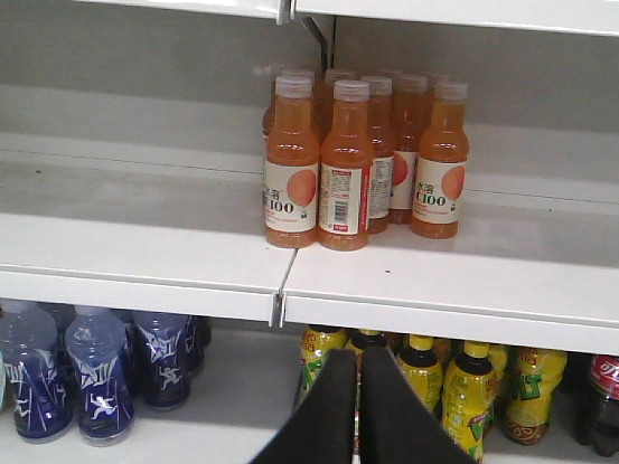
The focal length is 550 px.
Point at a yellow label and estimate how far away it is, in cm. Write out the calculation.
Pixel: (468, 394)
Edges: (444, 406), (488, 415)
Apparent size = sqrt((488 - 444)**2 + (415 - 406)**2) = 45 px
True size ~ 5.7 cm
Distance from the camera = focal length * true size / apparent size = 550 * 5.7 / 45 = 69.7 cm
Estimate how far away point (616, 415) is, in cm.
77.4
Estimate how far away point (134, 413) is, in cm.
80.2
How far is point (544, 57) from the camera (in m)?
0.79
